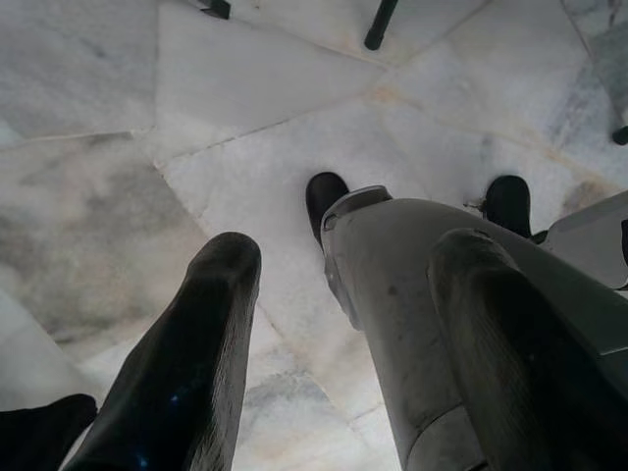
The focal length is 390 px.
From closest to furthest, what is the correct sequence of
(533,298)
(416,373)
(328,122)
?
(533,298)
(416,373)
(328,122)

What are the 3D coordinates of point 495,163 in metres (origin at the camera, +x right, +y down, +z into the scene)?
(0.257, -0.106, 0.559)

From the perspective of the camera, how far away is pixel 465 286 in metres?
0.082

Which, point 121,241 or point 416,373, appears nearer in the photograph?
point 416,373

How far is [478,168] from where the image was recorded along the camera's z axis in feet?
1.829

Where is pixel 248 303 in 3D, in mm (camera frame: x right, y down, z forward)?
(-15, 15, 91)

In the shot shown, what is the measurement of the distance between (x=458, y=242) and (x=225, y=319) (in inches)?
2.32

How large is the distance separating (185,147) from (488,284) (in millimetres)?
522

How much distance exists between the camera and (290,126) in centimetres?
53.3

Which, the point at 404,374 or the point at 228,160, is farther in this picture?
the point at 228,160

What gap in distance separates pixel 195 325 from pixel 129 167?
0.544 m

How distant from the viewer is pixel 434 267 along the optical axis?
0.099 meters

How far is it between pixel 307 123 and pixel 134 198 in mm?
260

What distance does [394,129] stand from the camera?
54.2 cm

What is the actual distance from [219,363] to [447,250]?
60mm

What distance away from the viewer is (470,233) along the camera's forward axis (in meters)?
0.098

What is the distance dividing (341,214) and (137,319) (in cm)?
33.5

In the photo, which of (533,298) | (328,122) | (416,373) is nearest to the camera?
(533,298)

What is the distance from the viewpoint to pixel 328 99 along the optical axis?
1.745ft

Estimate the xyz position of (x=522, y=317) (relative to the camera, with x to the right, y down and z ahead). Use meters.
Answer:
(0.036, 0.013, 0.067)

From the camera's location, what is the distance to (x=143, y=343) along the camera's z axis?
6.3 centimetres

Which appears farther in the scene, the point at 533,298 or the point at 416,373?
the point at 416,373

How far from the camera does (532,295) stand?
0.071 meters
